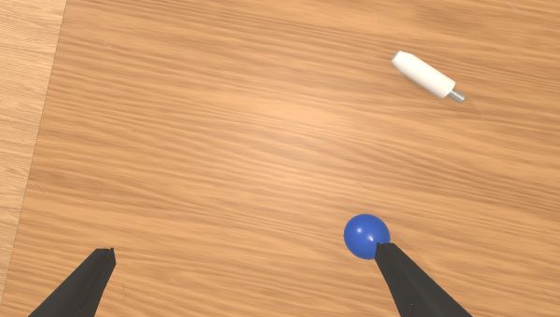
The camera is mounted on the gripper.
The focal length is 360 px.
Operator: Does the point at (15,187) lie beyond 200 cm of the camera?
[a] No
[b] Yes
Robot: a
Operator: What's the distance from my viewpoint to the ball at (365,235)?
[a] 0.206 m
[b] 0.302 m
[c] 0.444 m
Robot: a
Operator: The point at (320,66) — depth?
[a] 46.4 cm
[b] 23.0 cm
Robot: b
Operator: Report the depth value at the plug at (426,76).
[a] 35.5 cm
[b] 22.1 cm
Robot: b
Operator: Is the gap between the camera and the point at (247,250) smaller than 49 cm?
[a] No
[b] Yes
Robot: b
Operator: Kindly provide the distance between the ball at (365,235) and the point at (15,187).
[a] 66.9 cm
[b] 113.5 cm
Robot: b
